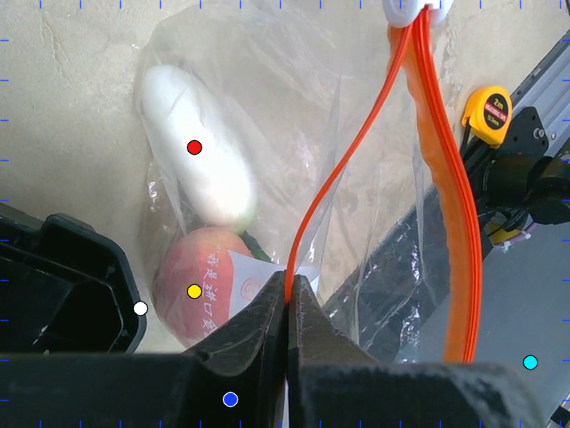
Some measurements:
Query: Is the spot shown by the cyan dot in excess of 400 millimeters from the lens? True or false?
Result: true
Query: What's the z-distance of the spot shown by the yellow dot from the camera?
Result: 260 millimeters
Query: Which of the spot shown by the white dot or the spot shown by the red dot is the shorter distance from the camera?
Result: the spot shown by the white dot
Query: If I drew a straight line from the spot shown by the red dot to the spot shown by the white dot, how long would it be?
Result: 111 millimeters
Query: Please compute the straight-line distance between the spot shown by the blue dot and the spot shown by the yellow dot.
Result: 219 millimeters
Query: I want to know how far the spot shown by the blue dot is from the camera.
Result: 49 millimeters
